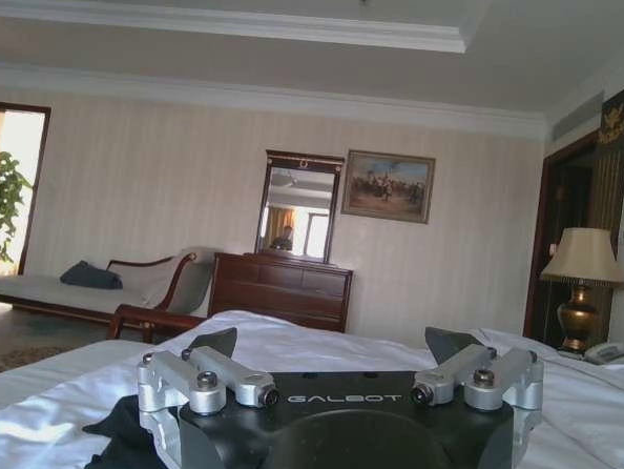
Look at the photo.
true distance the spot at x=400, y=285 to the clothes located at x=120, y=446 ... 3.27 m
more distant: the spot at x=559, y=59 or the clothes located at x=120, y=446 ... the spot at x=559, y=59
viewer distance to the spot at x=400, y=285 ... 3.60 m
d(the spot at x=559, y=59, the spot at x=220, y=111) ... 2.72 m
